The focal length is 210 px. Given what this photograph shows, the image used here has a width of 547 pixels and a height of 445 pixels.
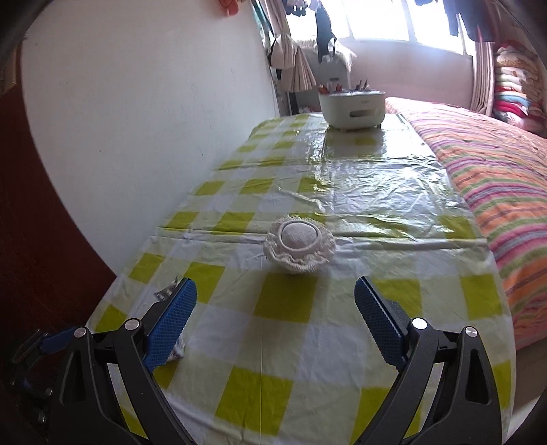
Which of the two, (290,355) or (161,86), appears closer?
(290,355)

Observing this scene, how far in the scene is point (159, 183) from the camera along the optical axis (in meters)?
0.56

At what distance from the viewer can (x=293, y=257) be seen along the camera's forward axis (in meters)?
0.20

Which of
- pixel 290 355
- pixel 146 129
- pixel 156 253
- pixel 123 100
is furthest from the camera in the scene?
pixel 146 129

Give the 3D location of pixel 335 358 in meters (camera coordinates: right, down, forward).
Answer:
(0.050, 0.110, 0.143)

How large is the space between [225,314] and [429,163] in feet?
1.50

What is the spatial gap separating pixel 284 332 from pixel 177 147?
2.151 feet

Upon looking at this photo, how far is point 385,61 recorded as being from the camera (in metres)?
1.57

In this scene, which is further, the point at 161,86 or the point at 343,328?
the point at 161,86

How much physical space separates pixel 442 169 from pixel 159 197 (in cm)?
73.7

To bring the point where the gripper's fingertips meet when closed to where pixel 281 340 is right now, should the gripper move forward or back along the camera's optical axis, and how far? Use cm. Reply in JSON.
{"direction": "forward", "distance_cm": 3.8}

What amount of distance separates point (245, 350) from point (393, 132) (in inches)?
24.87

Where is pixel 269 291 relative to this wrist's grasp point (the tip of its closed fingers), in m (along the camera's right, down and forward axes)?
(-0.006, 0.033, 0.083)

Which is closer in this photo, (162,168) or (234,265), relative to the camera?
(234,265)

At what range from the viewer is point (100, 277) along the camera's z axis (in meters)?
0.27

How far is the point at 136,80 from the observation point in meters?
0.40

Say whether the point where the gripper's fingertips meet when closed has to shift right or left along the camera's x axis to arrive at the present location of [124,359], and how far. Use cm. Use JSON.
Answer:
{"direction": "left", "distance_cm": 5.2}

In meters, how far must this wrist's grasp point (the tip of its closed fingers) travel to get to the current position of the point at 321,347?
0.08

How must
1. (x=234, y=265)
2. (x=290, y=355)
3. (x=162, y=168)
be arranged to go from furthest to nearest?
(x=162, y=168) > (x=234, y=265) > (x=290, y=355)

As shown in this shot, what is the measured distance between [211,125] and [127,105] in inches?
15.53

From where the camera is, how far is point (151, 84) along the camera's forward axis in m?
0.46

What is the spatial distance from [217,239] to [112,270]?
0.37 m

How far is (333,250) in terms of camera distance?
213 mm

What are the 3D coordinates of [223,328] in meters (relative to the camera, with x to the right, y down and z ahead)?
(-0.050, 0.102, 0.186)

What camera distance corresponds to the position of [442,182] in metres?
0.29

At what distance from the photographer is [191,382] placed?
142mm

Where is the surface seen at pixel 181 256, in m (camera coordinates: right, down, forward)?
(-0.134, 0.046, 0.282)
